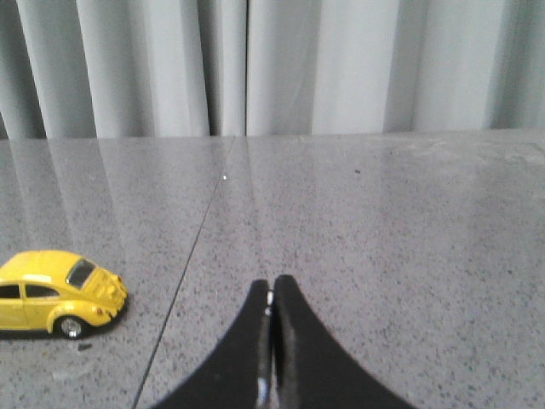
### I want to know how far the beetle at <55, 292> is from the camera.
24.3 cm.

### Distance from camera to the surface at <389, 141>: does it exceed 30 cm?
Yes.

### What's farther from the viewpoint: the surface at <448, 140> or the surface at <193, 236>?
The surface at <448, 140>.

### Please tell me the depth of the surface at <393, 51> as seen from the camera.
63.2 cm.

